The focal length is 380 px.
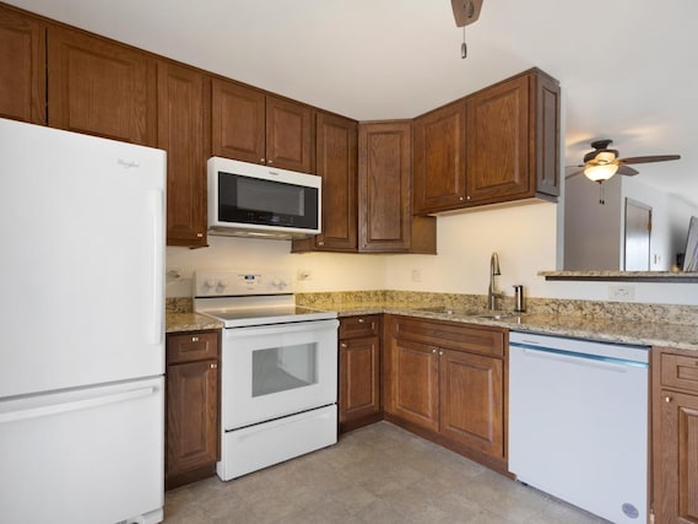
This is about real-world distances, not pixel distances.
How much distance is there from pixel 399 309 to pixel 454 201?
34.1 inches

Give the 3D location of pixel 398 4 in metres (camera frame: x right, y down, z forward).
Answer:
(0.21, -1.14, 1.68)

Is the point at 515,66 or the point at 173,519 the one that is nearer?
the point at 173,519

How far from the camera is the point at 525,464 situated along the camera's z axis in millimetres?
2019

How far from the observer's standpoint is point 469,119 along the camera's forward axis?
2.58 meters

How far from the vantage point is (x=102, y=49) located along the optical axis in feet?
6.42

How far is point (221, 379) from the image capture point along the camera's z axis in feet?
6.84

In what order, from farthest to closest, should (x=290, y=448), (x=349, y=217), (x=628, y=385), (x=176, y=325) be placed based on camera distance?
(x=349, y=217) > (x=290, y=448) > (x=176, y=325) > (x=628, y=385)

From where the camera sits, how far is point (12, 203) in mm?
1404

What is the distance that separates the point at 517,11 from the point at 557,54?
51 centimetres

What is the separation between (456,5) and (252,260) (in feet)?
6.58

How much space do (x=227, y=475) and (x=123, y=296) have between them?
115 centimetres

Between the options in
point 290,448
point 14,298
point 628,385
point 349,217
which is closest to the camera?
point 14,298

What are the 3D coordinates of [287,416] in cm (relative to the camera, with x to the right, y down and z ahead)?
(-37, 94, 231)

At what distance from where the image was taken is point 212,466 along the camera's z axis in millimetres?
2134

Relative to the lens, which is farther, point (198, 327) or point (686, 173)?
point (686, 173)

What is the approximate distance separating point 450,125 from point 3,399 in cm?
280

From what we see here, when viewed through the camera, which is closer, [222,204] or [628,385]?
[628,385]

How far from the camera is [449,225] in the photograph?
124 inches

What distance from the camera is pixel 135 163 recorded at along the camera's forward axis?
1.66 m

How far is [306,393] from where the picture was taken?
2.39 m

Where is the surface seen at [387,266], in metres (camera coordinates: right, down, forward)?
(0.36, 0.05, 3.63)

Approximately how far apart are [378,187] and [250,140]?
1.05m
